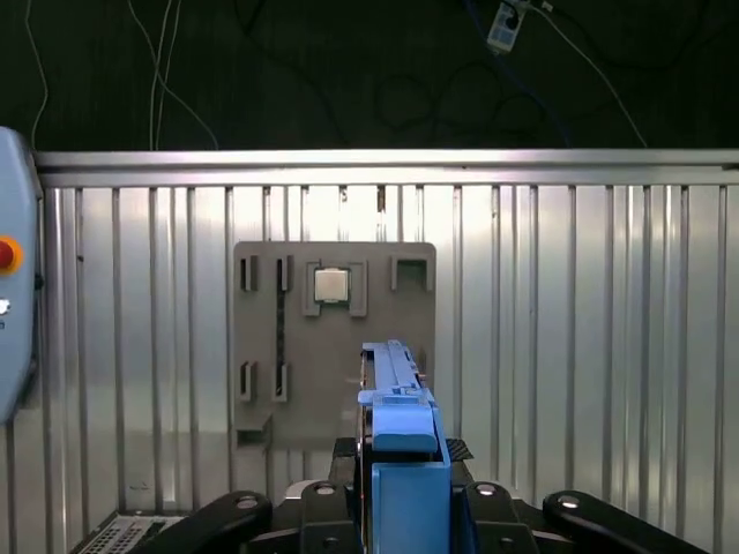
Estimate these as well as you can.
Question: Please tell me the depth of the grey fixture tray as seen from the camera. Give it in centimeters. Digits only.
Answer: 46.9

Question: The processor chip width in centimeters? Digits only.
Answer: 3.5

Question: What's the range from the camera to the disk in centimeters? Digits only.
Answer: 13.7

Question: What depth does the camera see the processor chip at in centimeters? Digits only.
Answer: 45.8

